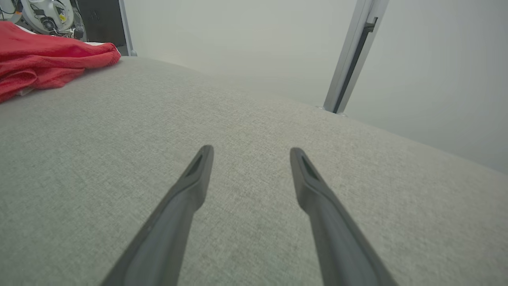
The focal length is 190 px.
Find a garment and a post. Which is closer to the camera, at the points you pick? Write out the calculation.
Garment: at (43, 63), depth ≈ 26.5 cm
Post: at (349, 59), depth ≈ 53.2 cm
Depths: 26.5 < 53.2
Closer to the camera: garment
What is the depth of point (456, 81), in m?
0.427
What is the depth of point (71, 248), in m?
0.112
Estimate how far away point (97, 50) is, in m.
0.354
